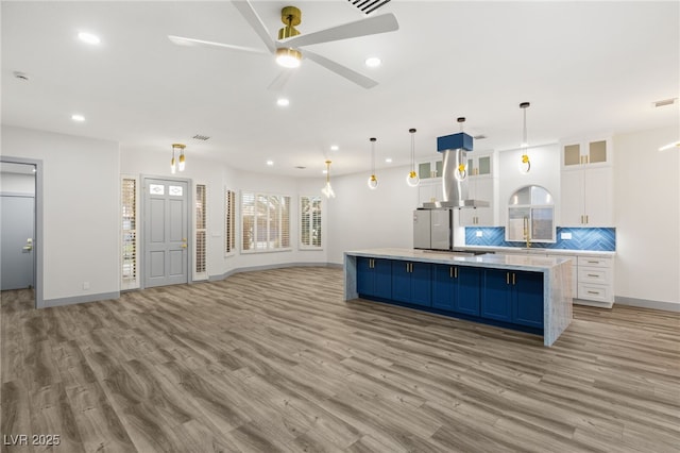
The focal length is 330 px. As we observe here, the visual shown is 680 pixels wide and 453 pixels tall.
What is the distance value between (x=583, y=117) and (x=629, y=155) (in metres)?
1.65

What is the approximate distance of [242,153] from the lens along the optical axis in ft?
24.7

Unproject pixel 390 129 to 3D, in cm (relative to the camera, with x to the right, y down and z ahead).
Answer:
(85, -164, 564)

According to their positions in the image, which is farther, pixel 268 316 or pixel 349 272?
pixel 349 272

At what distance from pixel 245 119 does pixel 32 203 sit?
6.01 meters

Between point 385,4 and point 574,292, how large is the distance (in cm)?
587

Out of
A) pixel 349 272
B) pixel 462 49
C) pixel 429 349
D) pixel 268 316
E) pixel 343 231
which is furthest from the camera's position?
pixel 343 231

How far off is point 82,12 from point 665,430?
5149 millimetres

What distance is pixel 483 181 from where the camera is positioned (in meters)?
7.17

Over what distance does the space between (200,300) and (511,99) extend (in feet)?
19.4

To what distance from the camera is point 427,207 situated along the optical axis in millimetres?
5938

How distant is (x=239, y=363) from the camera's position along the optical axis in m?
3.35

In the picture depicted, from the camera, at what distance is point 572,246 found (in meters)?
6.47

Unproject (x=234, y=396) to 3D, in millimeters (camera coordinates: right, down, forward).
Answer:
(-853, 1367, 2701)

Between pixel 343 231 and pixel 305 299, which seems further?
pixel 343 231

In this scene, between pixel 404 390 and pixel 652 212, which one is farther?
pixel 652 212

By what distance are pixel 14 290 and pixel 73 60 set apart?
21.3 feet

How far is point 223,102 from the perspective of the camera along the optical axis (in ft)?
14.6

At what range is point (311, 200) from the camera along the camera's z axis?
11.3 m

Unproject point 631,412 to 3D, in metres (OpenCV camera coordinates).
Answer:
(2.14, 1.36, 2.46)

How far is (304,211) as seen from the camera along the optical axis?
11.2m

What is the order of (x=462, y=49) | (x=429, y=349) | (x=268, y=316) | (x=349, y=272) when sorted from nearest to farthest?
(x=462, y=49), (x=429, y=349), (x=268, y=316), (x=349, y=272)

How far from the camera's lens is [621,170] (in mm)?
5898
